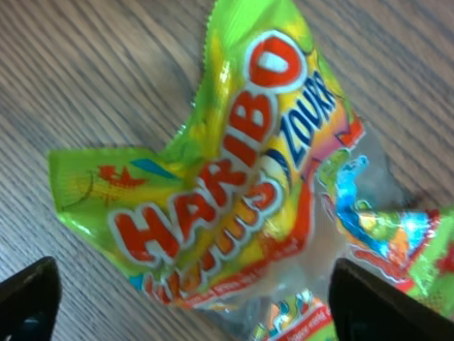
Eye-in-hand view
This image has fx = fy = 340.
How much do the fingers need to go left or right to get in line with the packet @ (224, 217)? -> 1.1 cm to the right to line up with the packet @ (224, 217).
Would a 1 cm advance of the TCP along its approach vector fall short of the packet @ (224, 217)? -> Yep.
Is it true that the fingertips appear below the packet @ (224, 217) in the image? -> Yep.
